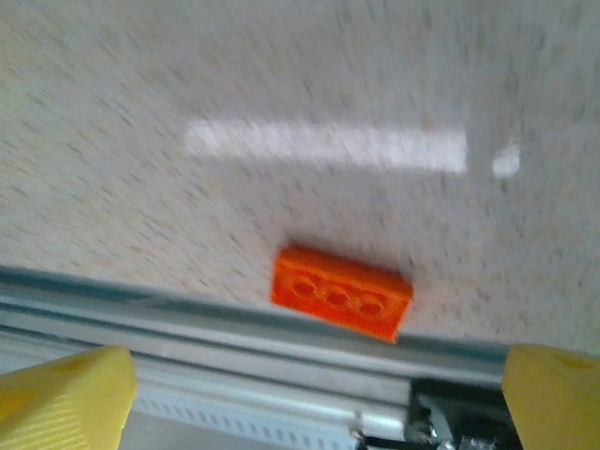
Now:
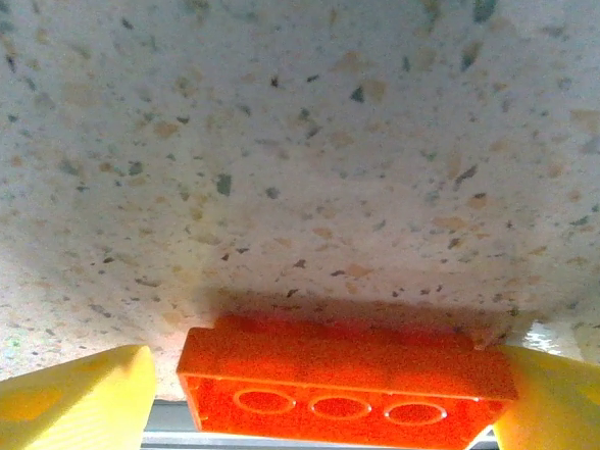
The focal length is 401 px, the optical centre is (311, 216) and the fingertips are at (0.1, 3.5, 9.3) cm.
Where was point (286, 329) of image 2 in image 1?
[317, 252]
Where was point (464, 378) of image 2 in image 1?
[392, 286]
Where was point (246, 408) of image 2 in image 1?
[295, 294]
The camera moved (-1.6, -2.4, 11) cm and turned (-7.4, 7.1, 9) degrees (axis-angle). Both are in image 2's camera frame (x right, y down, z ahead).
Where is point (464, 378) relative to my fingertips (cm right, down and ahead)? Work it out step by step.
Match in image 1: (392, 286)
Lens distortion: small
Without the rotation = (392, 286) rotated by (7.4, -7.1, -9) degrees = (346, 224)
Disparity in y = 224 - 378 = -154 px
Pixels from centre = 224 - 216 = 8 px
Depth = (focal length * move down - pixels from centre * move ahead) / disparity = (401 * (-2.4) - 8 * 11) / (-154) = (-962.4 - 88) / (-154) = -1050.4 / (-154) = 6.8 cm
Right of the camera = (x - centre x) * depth / focal length = (464 - 311) * 6.8 / 401 = 2.6 cm
Down from the camera = (y - centre y) * depth / focal length = (378 - 216) * 6.8 / 401 = 2.7 cm
Offset = (right, down, depth) - fingertips = (2.6, 2.7, 6.8) - (0.1, 3.5, 9.3) = (2.5, -0.8, -2.5) cm
Is that point where the fingertips would close? maybe
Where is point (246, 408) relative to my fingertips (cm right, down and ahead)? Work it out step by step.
Match in image 1: (295, 294)
Lens distortion: small
Without the rotation = (295, 294) rotated by (7.4, -7.1, -9) degrees = (254, 247)
Disparity in y = 247 - 408 = -161 px
Pixels from centre = 247 - 216 = 31 px
Depth = (focal length * move down - pixels from centre * move ahead) / disparity = (401 * (-2.4) - 31 * 11) / (-161) = (-962.4 - 341) / (-161) = -1303.4 / (-161) = 8.1 cm
Right of the camera = (x - centre x) * depth / focal length = (246 - 311) * 8.1 / 401 = -1.3 cm
Down from the camera = (y - centre y) * depth / focal length = (408 - 216) * 8.1 / 401 = 3.9 cm
Offset = (right, down, depth) - fingertips = (-1.3, 3.9, 8.1) - (0.1, 3.5, 9.3) = (-1.4, 0.4, -1.2) cm
Is that point where the fingertips would close? yes
